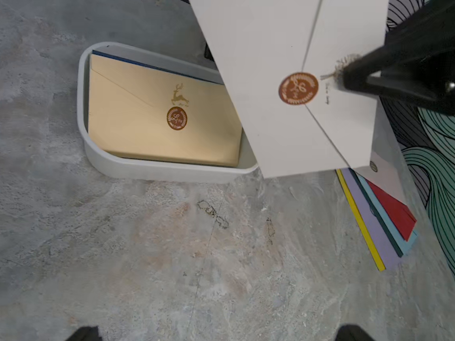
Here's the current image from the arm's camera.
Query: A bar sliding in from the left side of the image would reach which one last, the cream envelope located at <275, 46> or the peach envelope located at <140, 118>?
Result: the cream envelope
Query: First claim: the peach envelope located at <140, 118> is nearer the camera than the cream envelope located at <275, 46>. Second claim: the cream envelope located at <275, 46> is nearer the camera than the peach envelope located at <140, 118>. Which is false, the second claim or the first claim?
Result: the first claim
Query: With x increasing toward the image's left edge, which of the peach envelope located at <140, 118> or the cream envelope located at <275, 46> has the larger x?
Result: the peach envelope
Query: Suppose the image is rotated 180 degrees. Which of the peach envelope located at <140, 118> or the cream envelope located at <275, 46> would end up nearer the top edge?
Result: the peach envelope
